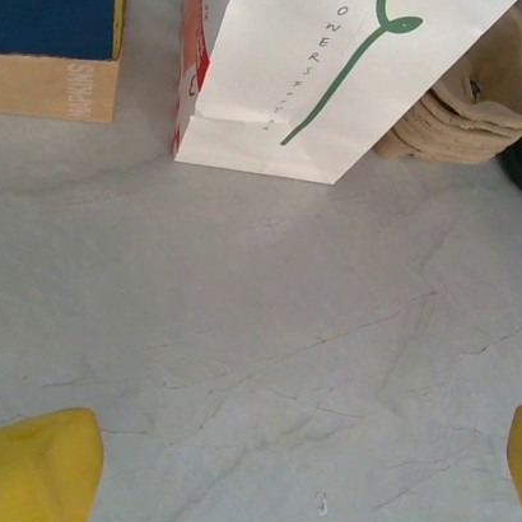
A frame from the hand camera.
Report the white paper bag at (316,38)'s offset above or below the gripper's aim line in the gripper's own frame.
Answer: 5.8 cm up
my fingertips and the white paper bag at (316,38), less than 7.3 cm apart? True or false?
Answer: false
